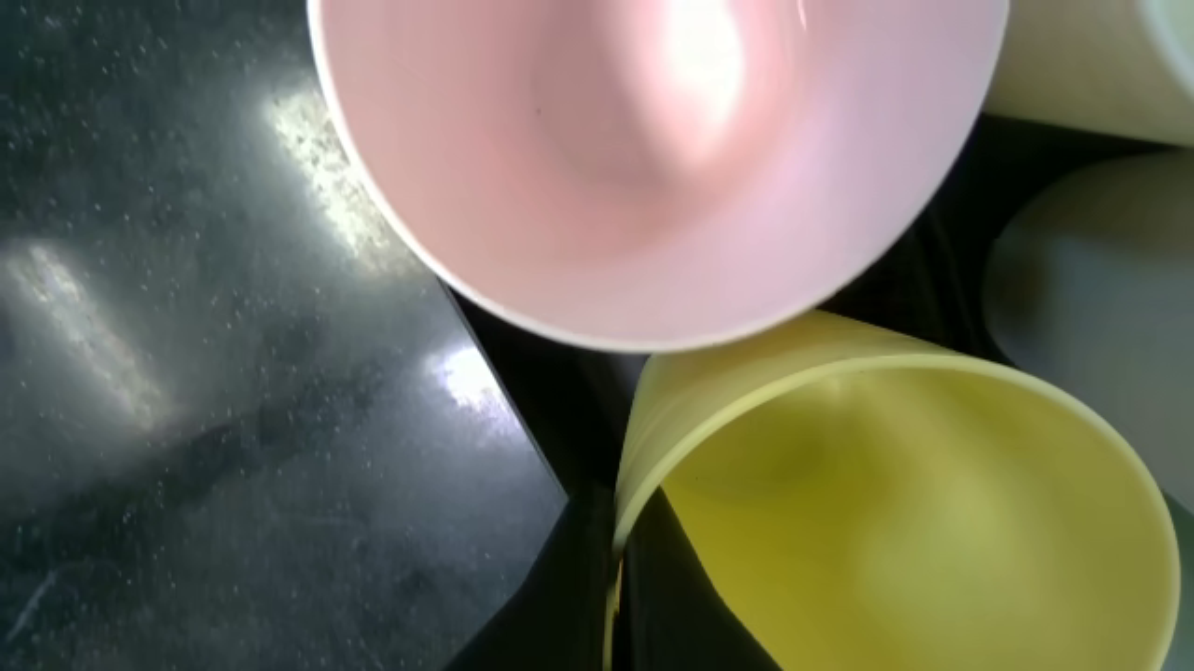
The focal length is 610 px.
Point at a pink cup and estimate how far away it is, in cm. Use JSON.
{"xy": [648, 164], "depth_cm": 13.9}
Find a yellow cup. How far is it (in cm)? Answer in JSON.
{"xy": [922, 513], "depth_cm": 12.0}
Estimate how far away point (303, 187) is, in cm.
15.6
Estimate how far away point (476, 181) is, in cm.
9.2
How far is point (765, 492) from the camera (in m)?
0.156
